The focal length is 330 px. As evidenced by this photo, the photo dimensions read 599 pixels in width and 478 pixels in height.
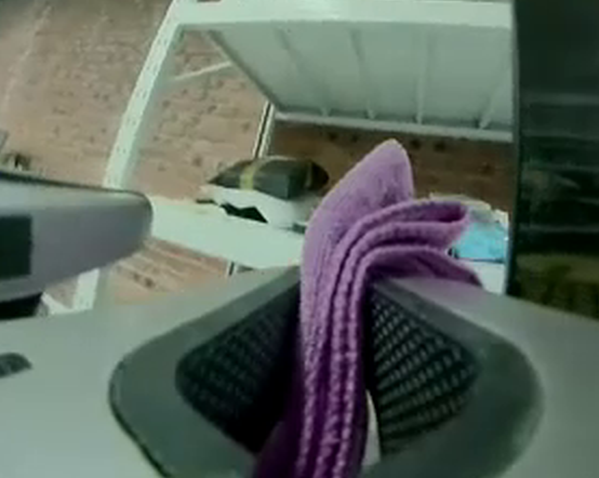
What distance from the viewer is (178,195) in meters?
1.403

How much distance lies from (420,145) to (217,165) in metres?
0.827

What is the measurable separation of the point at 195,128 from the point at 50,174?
108.6cm

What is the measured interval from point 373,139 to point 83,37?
218.3 cm

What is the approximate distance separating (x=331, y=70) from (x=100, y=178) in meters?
1.433

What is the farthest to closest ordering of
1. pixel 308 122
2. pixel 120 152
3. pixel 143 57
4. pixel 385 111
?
pixel 143 57 > pixel 308 122 > pixel 385 111 > pixel 120 152

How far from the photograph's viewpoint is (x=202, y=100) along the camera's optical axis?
1.397 metres

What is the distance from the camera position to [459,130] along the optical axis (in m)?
0.920

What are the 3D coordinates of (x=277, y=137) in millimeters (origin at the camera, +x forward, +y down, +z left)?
(1169, -368, 84)

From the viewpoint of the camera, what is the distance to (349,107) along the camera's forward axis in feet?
3.018

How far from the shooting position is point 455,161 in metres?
0.987

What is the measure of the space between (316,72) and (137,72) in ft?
4.491

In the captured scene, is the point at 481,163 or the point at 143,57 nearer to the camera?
the point at 481,163

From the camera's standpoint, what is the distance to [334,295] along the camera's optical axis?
104 mm

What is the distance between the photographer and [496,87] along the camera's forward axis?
23.38 inches

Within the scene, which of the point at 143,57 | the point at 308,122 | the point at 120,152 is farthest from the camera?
the point at 143,57

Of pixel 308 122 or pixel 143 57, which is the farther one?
pixel 143 57

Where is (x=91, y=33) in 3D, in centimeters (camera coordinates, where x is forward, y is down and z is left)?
(175.6, -127.7, 149.8)

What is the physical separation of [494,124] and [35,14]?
12.163ft

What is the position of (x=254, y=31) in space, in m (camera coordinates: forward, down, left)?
(0.572, -0.414, 0.103)

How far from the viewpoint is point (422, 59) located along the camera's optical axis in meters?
0.559

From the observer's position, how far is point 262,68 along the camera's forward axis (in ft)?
2.466
